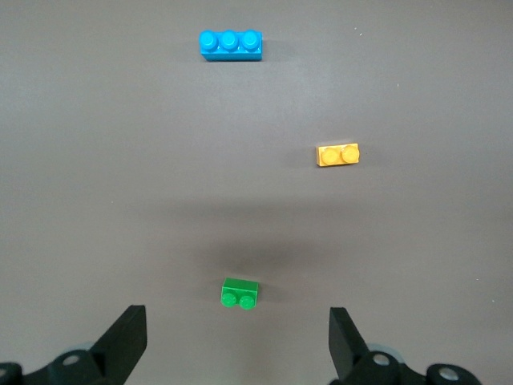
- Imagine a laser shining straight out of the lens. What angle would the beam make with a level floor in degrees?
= 79
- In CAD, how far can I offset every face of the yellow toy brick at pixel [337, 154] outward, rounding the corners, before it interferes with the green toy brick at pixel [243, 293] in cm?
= 24.3
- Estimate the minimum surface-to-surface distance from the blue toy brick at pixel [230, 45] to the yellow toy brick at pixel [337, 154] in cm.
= 16.3
